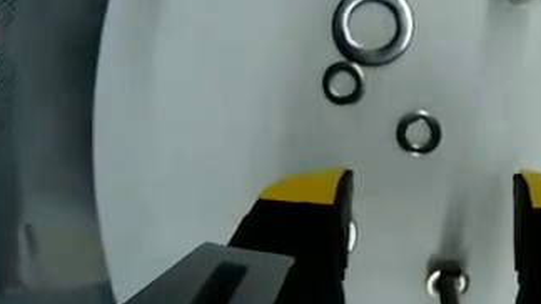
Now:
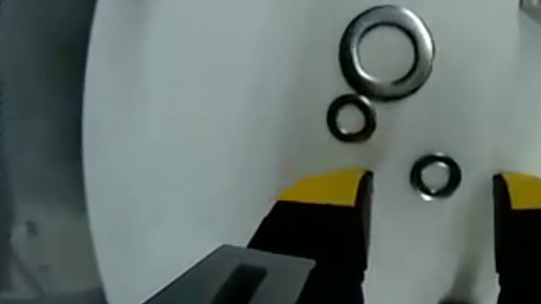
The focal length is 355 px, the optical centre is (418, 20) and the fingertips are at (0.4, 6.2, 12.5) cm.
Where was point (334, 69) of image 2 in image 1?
[328, 39]
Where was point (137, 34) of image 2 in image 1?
[149, 26]
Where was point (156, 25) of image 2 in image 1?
[168, 16]
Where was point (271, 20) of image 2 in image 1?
[273, 3]
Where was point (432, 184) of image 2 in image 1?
[416, 141]
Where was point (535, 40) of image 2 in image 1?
[500, 9]
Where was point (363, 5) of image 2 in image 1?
out of view
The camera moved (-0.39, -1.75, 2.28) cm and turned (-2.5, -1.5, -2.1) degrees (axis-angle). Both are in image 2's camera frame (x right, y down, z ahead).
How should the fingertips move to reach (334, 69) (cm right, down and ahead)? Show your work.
Same point in image 1: (328, 39)
Lens distortion: small
Corrected for the turn = (328, 39) rotated by (2.5, 1.5, 2.1) degrees = (338, 20)
Shift in y = 20 - 69 = -49 px
Pixels from centre = 20 - 20 = 0 px
Depth = (focal length × move down - pixels from centre × move ahead) / shift = (355 × (-1.75) - 0 × 2.28) / (-49) = (-621.25 - 0) / (-49) = -621.25 / (-49) = 12.7 cm
Right of the camera = (x - centre x) × depth / focal length = (334 - 418) × 12.7 / 355 = -3.0 cm
Down from the camera = (y - centre y) × depth / focal length = (69 - 20) × 12.7 / 355 = 1.8 cm
Offset = (right, down, depth) - fingertips = (-3.0, 1.8, 12.7) - (0.4, 6.2, 12.5) = (-3.4, -4.4, 0.2) cm
Would closing now pinch that exact spot? no
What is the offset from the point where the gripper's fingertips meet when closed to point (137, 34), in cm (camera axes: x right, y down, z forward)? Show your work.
Same point in image 1: (149, 26)
Lens distortion: too large to triangulate
Depth by eye ≈ 13.5 cm
Right of the camera ≈ -13.9 cm
Down from the camera ≈ 0.7 cm
Offset = (right, down, depth) - fingertips = (-13.9, 0.7, 13.5) - (0.4, 6.2, 12.5) = (-14.3, -5.5, 1.0) cm
Would closing now pinch that exact spot? no
